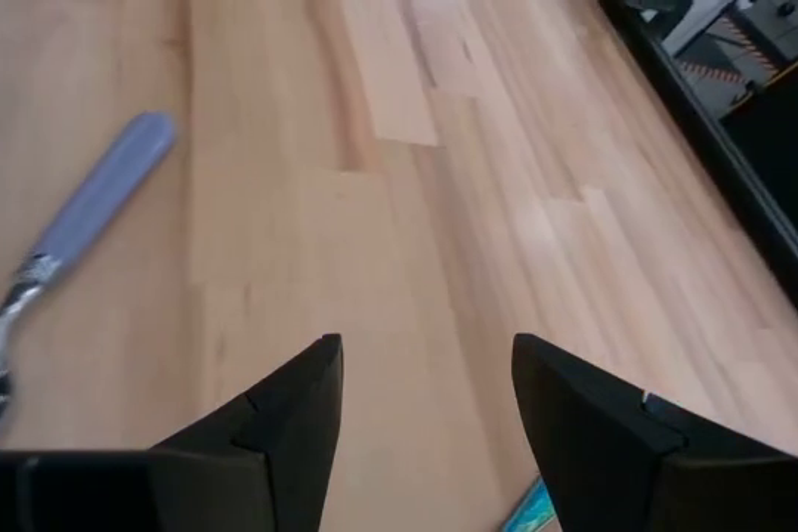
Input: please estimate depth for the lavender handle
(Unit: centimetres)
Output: About 19.8 cm
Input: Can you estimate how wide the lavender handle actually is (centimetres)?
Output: About 1.7 cm
